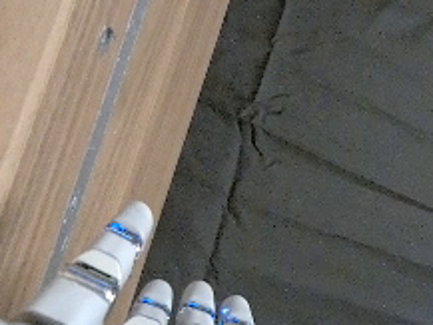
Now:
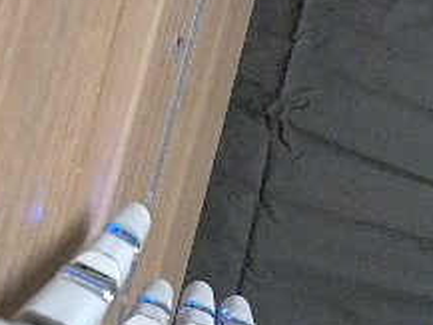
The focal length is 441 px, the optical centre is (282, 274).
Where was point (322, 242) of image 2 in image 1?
[290, 254]
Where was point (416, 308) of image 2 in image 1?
out of view
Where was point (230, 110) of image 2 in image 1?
[198, 112]
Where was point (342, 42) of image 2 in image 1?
[322, 50]
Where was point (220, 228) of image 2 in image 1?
[183, 233]
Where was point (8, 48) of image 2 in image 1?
out of view
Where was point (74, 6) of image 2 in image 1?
out of view
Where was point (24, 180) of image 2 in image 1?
out of view
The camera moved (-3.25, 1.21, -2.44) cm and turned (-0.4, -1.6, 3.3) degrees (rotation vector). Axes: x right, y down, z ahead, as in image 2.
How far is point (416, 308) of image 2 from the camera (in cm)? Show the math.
Same point in image 1: out of view, so can't triangulate
Depth ≈ 71.1 cm
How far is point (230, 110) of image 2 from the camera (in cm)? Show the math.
Same point in image 1: (198, 112)
Lens distortion: small, but non-square pixels can throw off triangulation
Depth ≈ 64.9 cm
